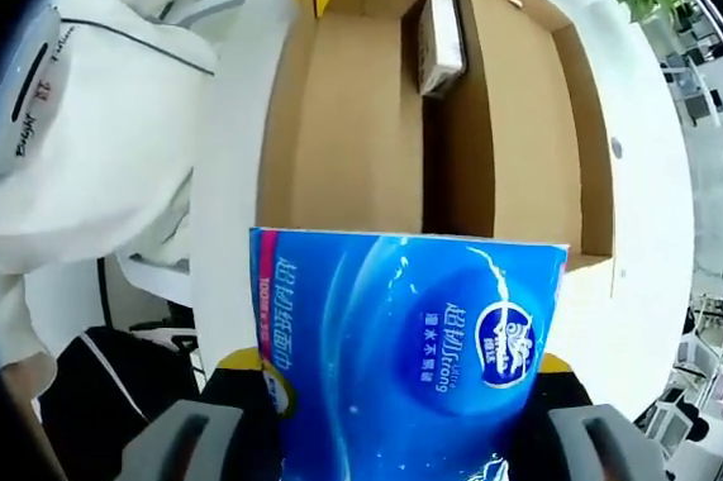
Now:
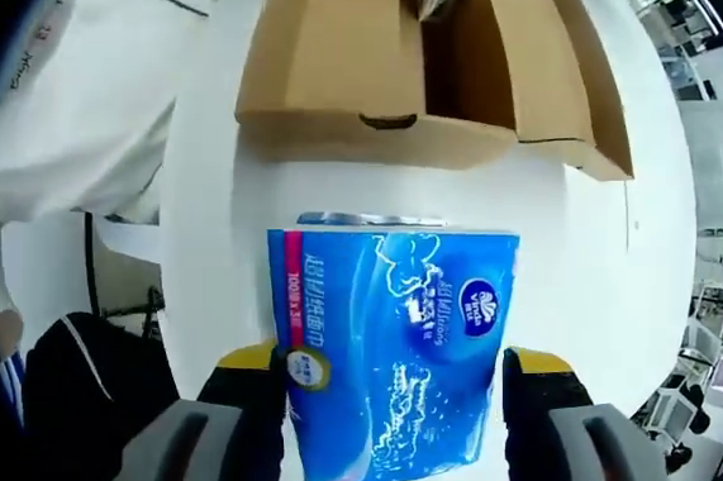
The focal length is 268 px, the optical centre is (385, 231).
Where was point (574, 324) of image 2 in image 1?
hidden
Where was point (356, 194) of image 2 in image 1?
hidden
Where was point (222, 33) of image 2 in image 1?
[228, 104]
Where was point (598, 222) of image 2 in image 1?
[581, 278]
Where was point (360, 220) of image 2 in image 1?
hidden
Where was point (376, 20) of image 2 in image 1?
[379, 96]
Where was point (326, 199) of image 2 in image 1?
hidden
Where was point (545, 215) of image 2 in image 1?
hidden
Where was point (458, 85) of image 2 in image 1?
[453, 177]
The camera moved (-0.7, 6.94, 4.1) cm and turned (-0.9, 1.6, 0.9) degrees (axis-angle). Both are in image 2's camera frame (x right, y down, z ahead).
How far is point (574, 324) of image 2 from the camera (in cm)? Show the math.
Same point in image 1: hidden, so can't triangulate
Estimated depth ~ 25.6 cm
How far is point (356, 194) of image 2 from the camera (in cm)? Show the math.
Same point in image 1: hidden, so can't triangulate
Estimated depth ~ 20.9 cm
